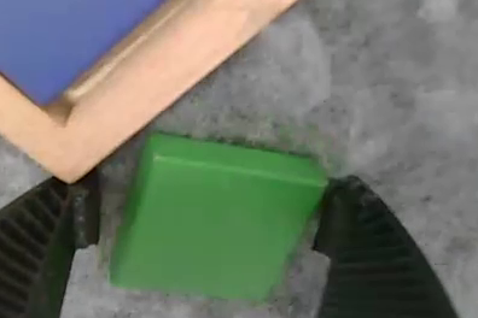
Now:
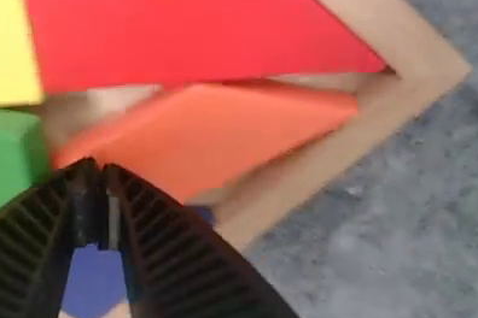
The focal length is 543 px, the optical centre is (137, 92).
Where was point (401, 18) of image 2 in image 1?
out of view
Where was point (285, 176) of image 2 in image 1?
out of view
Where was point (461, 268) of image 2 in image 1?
out of view
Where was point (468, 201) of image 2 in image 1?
out of view
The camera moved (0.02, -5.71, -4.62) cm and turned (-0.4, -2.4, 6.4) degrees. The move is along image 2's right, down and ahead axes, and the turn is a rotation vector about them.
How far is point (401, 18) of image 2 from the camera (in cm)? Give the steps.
In image 1: out of view, so can't triangulate
Depth by eye ~ 10.3 cm
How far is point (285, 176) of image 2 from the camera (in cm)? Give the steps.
In image 1: out of view, so can't triangulate
Depth by eye ~ 12.2 cm
